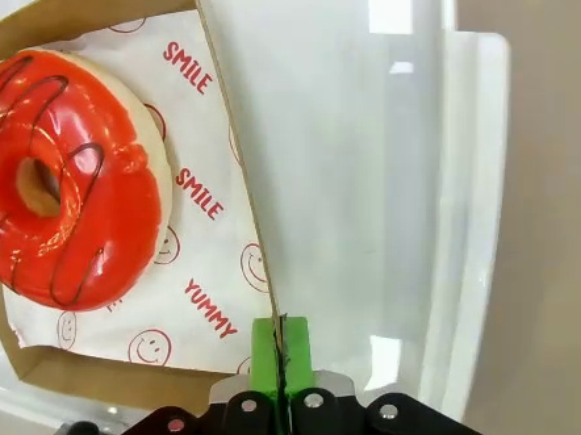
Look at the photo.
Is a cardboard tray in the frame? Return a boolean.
true
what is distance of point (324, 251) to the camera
0.170 m
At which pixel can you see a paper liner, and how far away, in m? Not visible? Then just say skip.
(195, 212), 0.173 m
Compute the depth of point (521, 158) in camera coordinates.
0.158 m
